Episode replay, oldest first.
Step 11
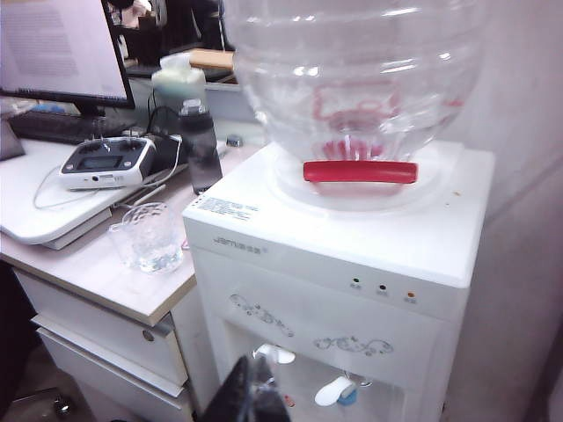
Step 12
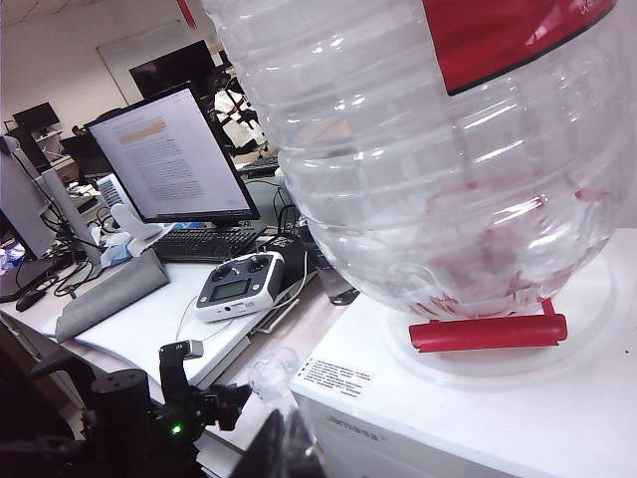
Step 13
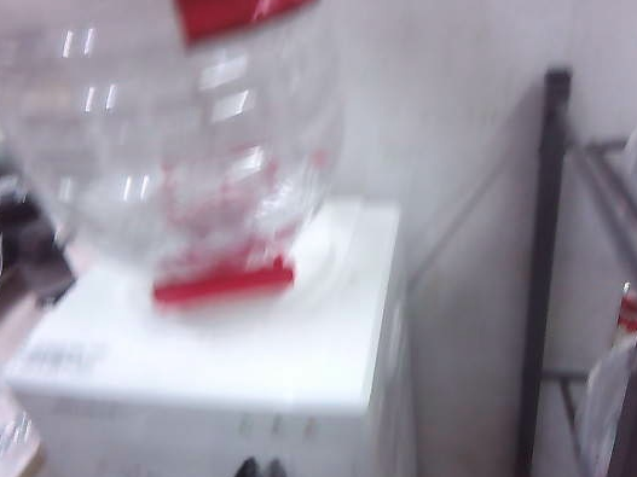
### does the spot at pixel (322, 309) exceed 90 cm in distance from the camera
no

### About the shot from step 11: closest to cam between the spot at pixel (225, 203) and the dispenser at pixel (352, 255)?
Looking at the spot at pixel (225, 203) and the dispenser at pixel (352, 255), what sits nearer the lens is the dispenser at pixel (352, 255).

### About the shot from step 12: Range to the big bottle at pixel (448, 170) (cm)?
The z-distance from the camera to the big bottle at pixel (448, 170) is 24.7 cm.

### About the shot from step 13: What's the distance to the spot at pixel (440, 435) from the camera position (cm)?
The camera is separated from the spot at pixel (440, 435) by 80.6 cm.

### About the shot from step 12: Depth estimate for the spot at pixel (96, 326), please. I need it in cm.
The z-distance from the camera to the spot at pixel (96, 326) is 108.1 cm.

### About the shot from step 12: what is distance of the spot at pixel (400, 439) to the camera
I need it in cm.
From the look of it, the spot at pixel (400, 439) is 35.1 cm from the camera.

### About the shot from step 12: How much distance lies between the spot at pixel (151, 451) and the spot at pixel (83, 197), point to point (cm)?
The actual distance between the spot at pixel (151, 451) and the spot at pixel (83, 197) is close to 183.7 cm.

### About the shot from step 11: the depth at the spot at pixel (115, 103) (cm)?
The estimated depth of the spot at pixel (115, 103) from the camera is 99.3 cm.

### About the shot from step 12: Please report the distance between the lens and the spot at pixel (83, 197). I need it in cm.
The distance from the camera to the spot at pixel (83, 197) comes out to 207.1 cm.

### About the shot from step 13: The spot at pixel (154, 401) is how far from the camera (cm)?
From where the picture was taken, the spot at pixel (154, 401) is about 39.7 cm away.

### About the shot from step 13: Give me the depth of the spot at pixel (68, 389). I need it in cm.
Measured from the camera, the spot at pixel (68, 389) is 41.3 cm away.

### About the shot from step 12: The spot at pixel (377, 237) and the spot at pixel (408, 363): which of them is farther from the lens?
Between the spot at pixel (377, 237) and the spot at pixel (408, 363), the greater distance from the camera belongs to the spot at pixel (408, 363).

